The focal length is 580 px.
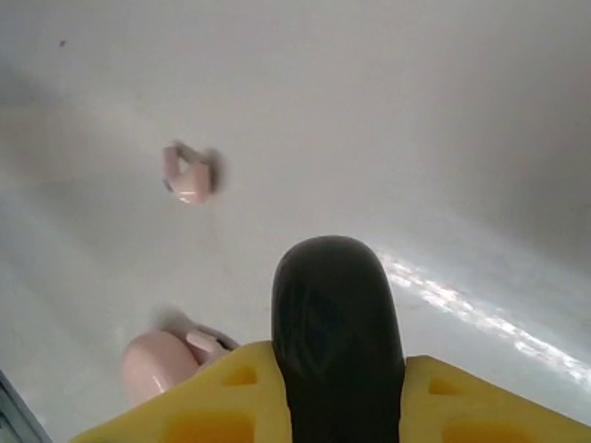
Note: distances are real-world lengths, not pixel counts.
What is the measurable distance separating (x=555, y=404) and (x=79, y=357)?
290 millimetres

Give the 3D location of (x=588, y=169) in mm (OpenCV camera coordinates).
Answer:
(66, -12, 124)

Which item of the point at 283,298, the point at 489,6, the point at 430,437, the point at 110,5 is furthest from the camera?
the point at 110,5

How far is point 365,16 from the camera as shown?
0.157 meters

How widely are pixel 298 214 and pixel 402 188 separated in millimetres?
45

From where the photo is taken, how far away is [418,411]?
0.072m

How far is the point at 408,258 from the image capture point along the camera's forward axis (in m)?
0.166

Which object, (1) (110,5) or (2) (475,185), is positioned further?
(1) (110,5)

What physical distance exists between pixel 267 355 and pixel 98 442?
29mm

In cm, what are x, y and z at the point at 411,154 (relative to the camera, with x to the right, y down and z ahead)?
(3.2, -1.9, 15.7)

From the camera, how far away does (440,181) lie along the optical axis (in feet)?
0.501

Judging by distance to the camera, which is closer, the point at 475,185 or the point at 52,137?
the point at 475,185

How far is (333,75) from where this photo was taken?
0.560 feet

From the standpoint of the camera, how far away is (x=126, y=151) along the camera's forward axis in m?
0.267

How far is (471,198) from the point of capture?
147 millimetres

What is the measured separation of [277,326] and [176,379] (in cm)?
16.9

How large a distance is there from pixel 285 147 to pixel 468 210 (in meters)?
0.069

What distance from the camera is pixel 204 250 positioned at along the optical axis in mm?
240

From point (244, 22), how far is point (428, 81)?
0.076m

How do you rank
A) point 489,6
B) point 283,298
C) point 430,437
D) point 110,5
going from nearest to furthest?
1. point 430,437
2. point 283,298
3. point 489,6
4. point 110,5

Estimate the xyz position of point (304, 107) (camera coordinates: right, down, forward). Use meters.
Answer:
(0.003, -0.036, 0.182)

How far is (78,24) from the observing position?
10.77 inches
